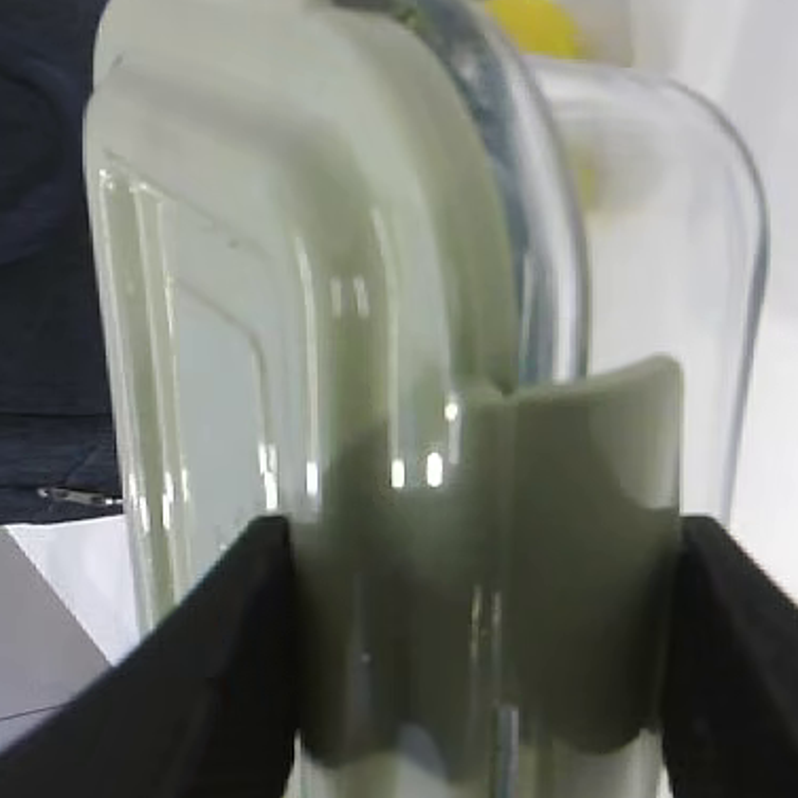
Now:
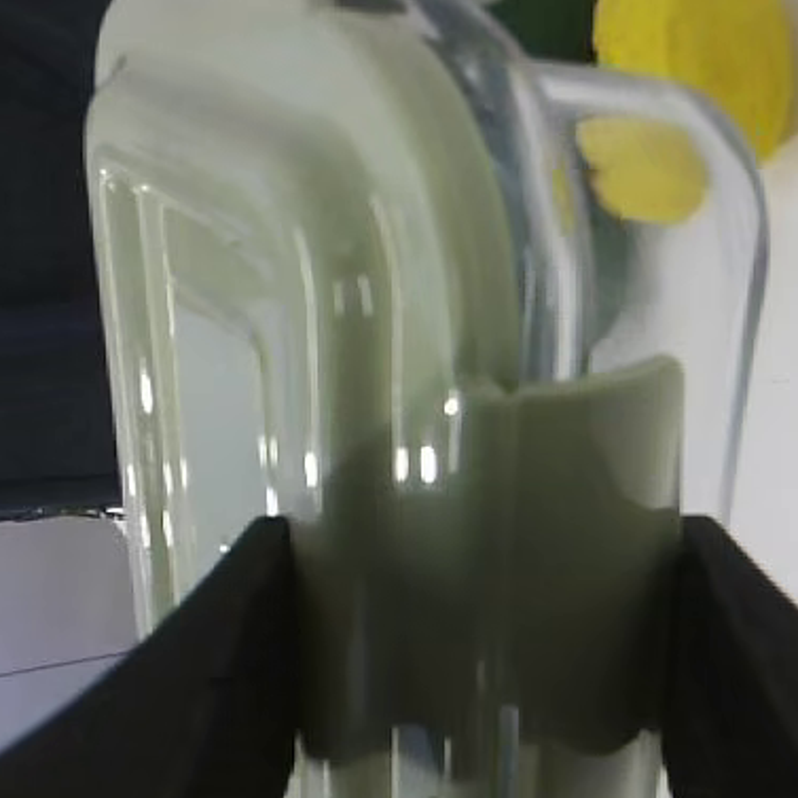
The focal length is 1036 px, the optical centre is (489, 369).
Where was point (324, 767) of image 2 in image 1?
moved
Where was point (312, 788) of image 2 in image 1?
moved
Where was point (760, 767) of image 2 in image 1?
on the gripper
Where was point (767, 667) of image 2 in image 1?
on the gripper
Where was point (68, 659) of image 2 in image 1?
out of view
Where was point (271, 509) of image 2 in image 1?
moved
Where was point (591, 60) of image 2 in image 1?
hidden
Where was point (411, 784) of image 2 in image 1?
moved
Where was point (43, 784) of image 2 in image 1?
on the gripper
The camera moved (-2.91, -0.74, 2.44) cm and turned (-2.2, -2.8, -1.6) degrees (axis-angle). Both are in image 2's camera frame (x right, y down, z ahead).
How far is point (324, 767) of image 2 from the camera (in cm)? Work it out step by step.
Match in image 1: it moved, so can't triangulate
Depth by eye ≈ 10.8 cm
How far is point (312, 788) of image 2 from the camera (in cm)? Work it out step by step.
Match in image 1: it moved, so can't triangulate
Depth by eye ≈ 11.1 cm
